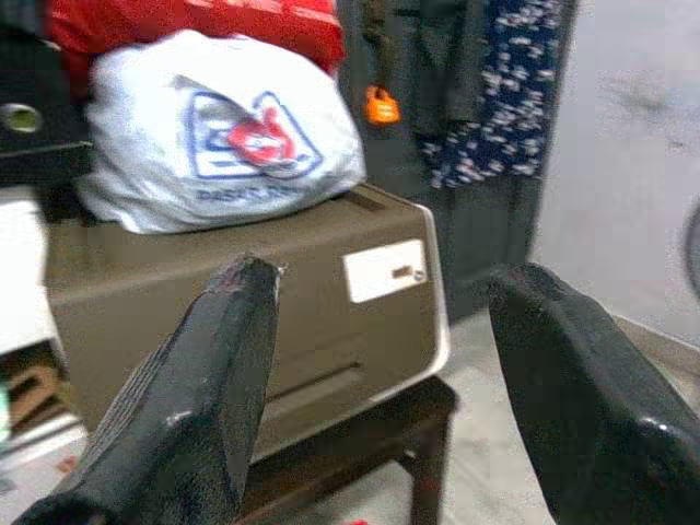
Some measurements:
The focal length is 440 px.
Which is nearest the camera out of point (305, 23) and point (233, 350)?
point (233, 350)
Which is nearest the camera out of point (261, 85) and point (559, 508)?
point (559, 508)
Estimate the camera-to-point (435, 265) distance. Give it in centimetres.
52.1
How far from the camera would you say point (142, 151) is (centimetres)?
46.4
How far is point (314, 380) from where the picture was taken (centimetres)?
46.3
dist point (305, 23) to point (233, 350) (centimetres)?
60.2
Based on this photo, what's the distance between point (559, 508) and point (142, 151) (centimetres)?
49.0
